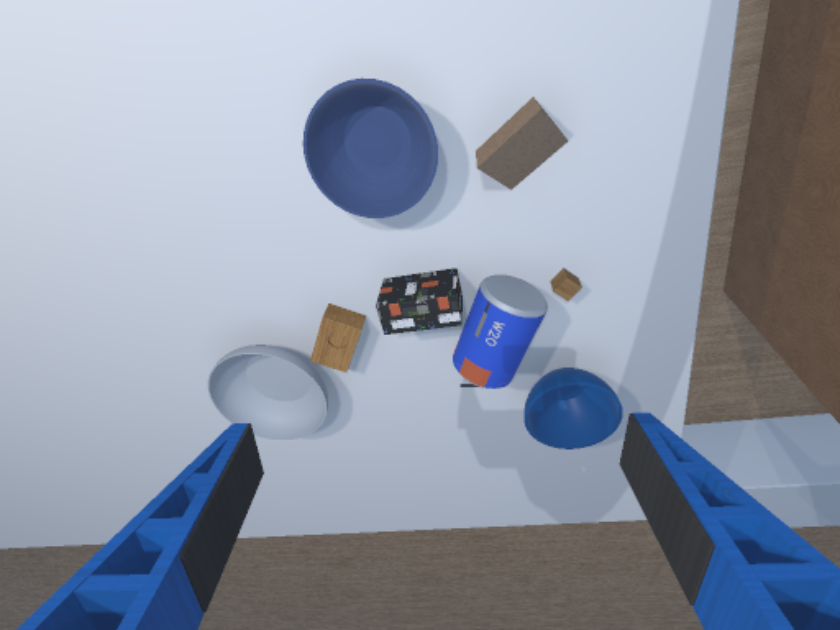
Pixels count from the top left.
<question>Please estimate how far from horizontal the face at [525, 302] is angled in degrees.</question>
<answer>89°.</answer>
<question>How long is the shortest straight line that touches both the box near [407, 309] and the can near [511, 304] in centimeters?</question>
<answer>0.7cm.</answer>
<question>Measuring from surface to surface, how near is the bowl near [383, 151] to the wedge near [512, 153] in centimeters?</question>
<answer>3.4cm.</answer>
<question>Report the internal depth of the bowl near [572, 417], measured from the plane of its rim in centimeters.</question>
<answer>5.5cm.</answer>
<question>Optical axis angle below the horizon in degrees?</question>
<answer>55°.</answer>
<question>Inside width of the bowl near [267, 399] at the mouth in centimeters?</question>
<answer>15.0cm.</answer>
